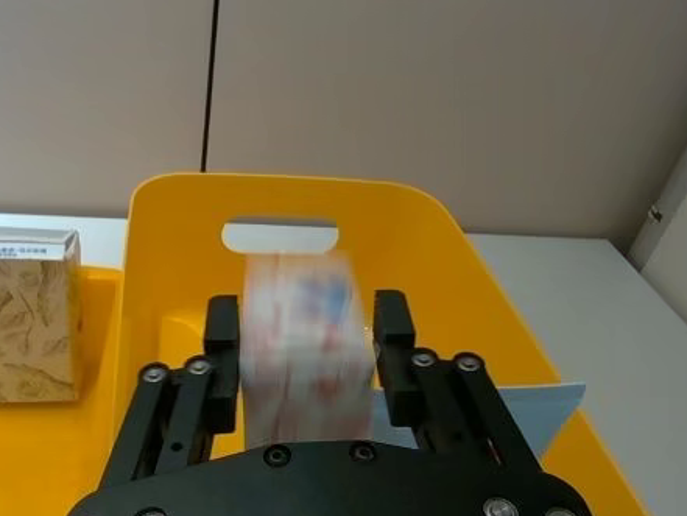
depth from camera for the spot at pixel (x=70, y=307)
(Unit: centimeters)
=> About 27.6 cm.
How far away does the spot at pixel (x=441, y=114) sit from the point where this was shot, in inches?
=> About 18.2 in.
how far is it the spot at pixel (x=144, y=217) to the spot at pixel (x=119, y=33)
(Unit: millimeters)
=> About 142 mm.
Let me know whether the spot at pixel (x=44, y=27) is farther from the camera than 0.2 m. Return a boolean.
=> True
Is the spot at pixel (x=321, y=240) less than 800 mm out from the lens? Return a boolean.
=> True
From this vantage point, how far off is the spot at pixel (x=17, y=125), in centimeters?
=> About 40.9 cm.
